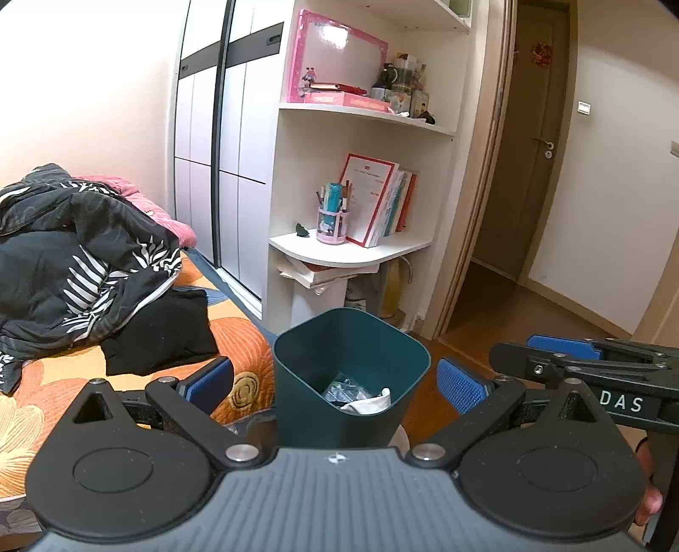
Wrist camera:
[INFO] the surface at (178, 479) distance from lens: 48 millimetres
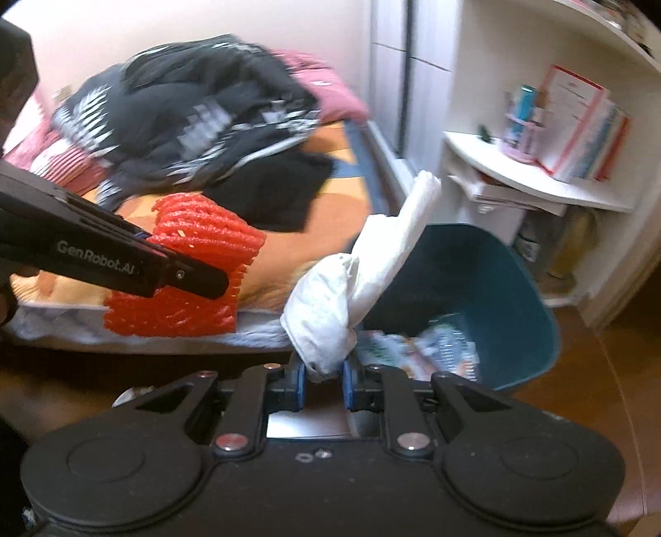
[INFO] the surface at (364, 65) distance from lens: 1380 millimetres
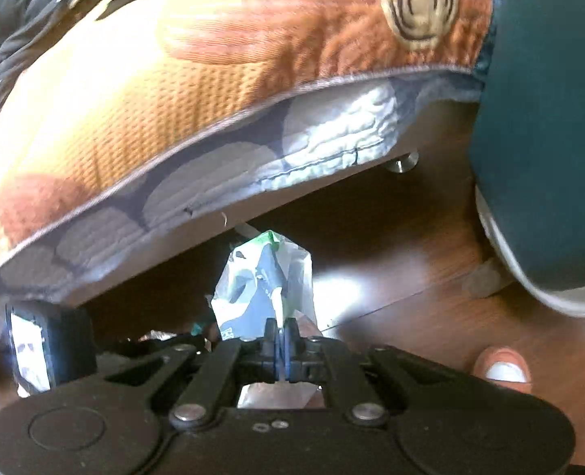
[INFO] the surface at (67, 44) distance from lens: 181 millimetres
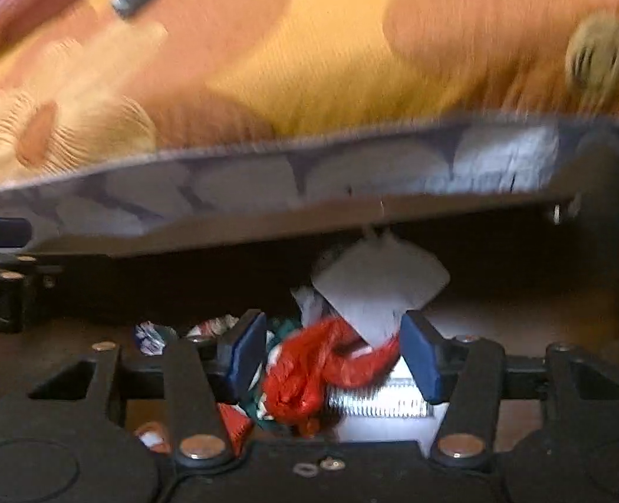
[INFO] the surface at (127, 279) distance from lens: 757 millimetres
